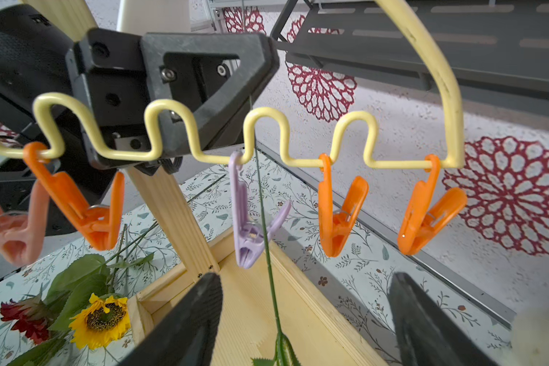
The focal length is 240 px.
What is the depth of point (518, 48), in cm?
20.3
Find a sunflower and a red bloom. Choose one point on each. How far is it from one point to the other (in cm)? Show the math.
Sunflower: at (101, 325), depth ≈ 40.9 cm
Red bloom: at (25, 311), depth ≈ 40.4 cm
Difference across the image ≈ 12.3 cm
Depth difference = 40.9 − 40.4 = 0.5 cm
Straight-line distance = √(difference across the image² + depth difference²) = √(12.3² + 0.5²) = 12.3 cm
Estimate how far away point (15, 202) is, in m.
0.173
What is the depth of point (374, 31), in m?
0.306
